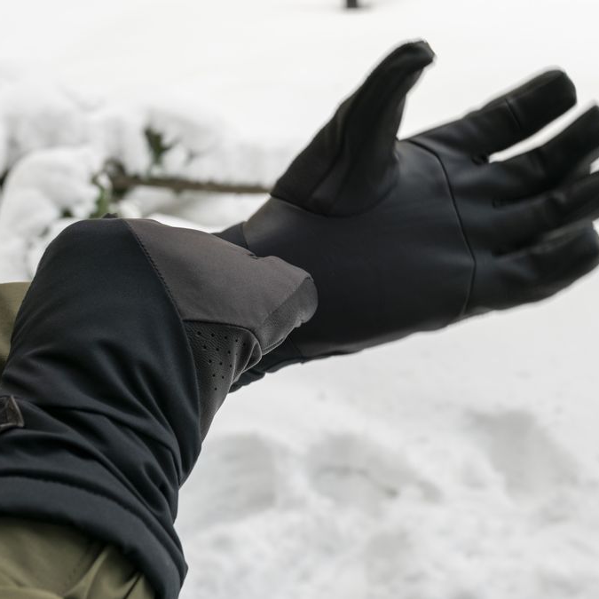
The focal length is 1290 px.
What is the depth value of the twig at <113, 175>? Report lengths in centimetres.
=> About 109.7 centimetres.
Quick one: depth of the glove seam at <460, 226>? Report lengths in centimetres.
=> About 72.9 centimetres.
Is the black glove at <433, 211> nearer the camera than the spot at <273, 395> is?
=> Yes.
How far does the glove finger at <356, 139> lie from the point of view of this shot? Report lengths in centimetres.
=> About 69.0 centimetres.
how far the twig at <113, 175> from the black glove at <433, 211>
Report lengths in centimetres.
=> About 44.4 centimetres.
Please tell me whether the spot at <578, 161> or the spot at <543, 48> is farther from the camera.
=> The spot at <543, 48>.
